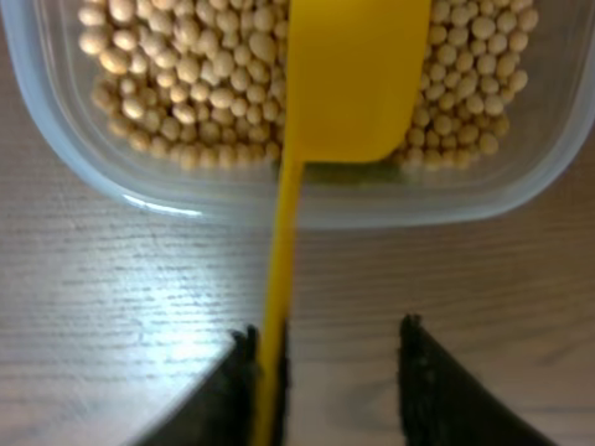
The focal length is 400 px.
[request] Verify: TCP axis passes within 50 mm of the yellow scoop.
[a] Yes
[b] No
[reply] [b] No
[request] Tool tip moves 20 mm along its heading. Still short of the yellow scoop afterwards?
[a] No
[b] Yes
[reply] [b] Yes
